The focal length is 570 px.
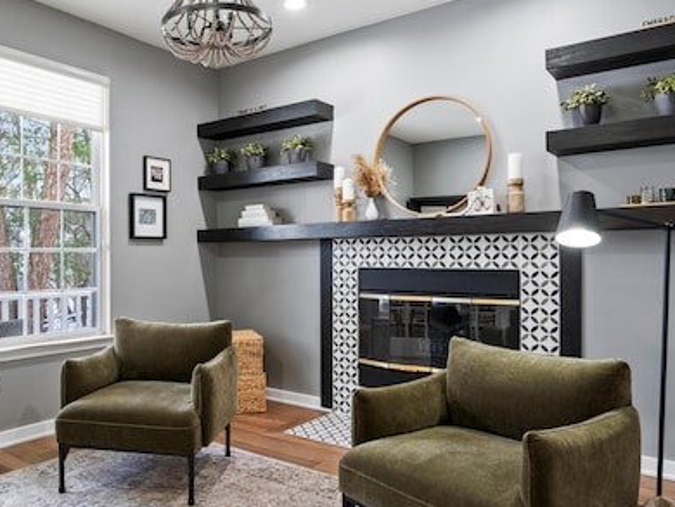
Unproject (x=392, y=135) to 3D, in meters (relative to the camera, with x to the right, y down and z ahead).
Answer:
(0.35, -0.81, 4.04)

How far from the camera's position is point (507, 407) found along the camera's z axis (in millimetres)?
2329

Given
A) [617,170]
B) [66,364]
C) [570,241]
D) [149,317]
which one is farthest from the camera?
[149,317]

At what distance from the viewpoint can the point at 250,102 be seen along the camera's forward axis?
467 cm

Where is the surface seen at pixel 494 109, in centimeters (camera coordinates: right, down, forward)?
(93, -88, 368)

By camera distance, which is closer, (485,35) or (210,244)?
(485,35)

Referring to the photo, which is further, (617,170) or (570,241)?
(617,170)

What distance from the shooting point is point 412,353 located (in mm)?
3970

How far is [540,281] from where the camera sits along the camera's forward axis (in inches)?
139

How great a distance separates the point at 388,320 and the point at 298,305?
0.75 metres

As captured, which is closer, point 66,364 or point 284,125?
point 66,364

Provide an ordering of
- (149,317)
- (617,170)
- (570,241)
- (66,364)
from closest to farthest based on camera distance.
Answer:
(570,241) < (66,364) < (617,170) < (149,317)

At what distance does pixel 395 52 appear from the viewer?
4.03 metres

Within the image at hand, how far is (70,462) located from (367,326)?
213 cm

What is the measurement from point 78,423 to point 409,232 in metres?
2.29

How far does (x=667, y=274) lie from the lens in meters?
2.50

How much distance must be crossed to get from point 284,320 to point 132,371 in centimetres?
153

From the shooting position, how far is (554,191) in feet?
11.4

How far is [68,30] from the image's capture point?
3639 mm

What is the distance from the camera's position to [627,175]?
329 centimetres

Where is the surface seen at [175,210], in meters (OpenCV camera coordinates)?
(-1.31, -0.35, 4.44)

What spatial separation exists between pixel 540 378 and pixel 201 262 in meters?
3.09

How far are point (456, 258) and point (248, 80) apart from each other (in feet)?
7.50
